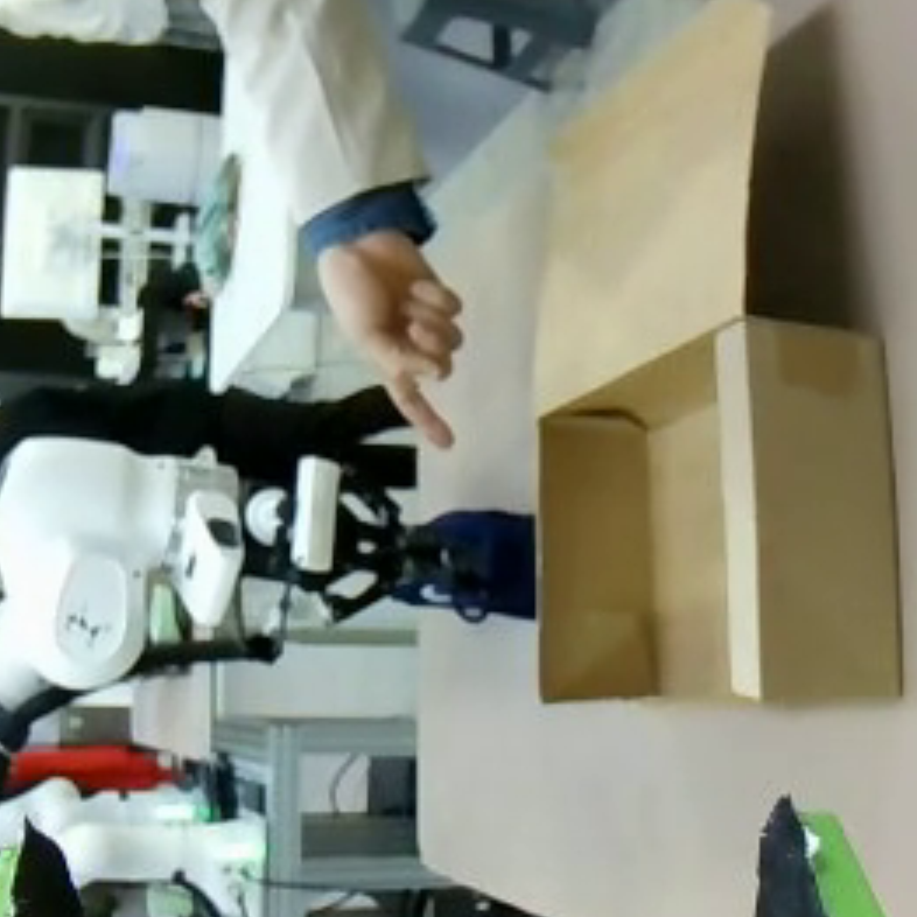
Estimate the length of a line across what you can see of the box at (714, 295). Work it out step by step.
True size ≈ 40.2 cm
Endpoints: (711, 5), (720, 698)
Size in pixels = √((720 − 711)² + (698 − 5)²) = 693 px
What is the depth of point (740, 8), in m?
0.632
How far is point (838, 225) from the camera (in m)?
0.645
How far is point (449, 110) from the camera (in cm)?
378.0
